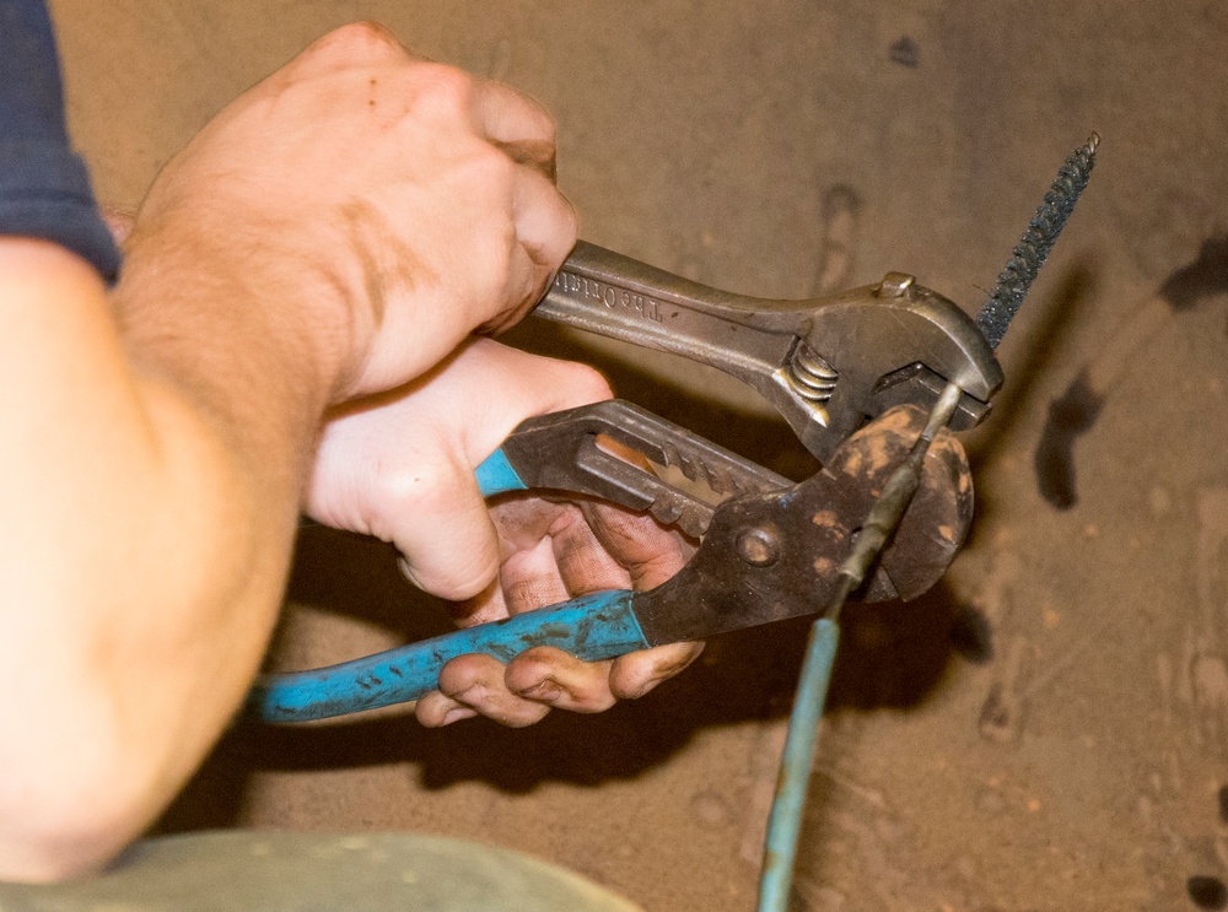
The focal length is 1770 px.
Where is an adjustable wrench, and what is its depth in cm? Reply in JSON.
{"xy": [792, 341], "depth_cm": 55.8}
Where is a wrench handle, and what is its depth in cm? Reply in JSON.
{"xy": [664, 312], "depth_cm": 57.5}
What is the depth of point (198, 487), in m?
0.399
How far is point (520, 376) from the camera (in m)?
0.615
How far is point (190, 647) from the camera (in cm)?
40.0
